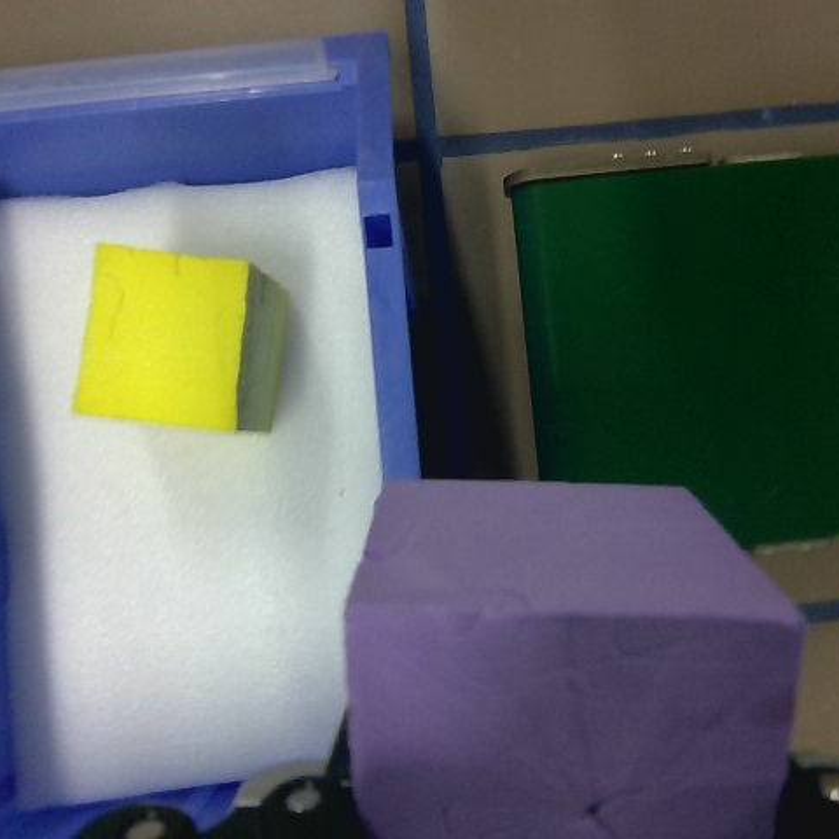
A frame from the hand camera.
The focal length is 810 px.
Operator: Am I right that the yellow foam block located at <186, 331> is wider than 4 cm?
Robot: yes
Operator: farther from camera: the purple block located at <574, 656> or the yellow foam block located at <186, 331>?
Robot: yellow foam block
